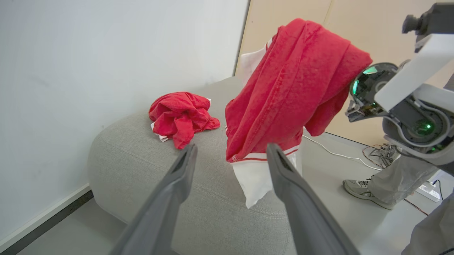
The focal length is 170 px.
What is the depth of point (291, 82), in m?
0.19
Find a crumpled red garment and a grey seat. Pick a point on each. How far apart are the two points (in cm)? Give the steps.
Crumpled red garment: pixel (179, 113), depth ≈ 43.5 cm
Grey seat: pixel (142, 152), depth ≈ 40.8 cm
Difference in the image plane ≈ 12.6 cm
Depth difference = 43.5 - 40.8 = 2.7 cm
Straight-line distance = √(difference in the image plane² + depth difference²) = √(12.6² + 2.7²) = 12.9 cm
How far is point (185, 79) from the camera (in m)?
0.93
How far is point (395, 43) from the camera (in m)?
1.08
